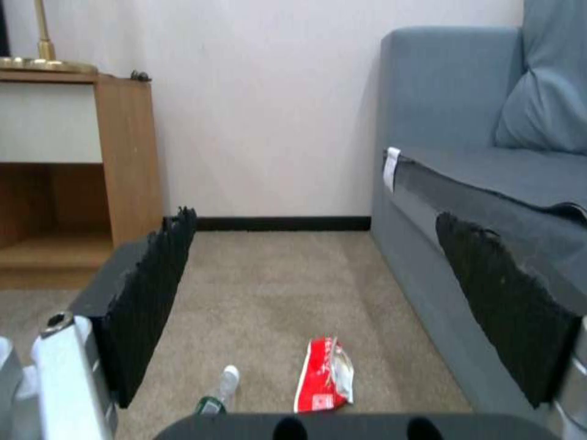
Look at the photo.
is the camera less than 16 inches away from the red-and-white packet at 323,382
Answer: No
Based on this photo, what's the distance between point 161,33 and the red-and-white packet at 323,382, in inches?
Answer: That's roughly 41.8 inches.
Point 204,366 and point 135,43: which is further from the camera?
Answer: That's point 135,43.
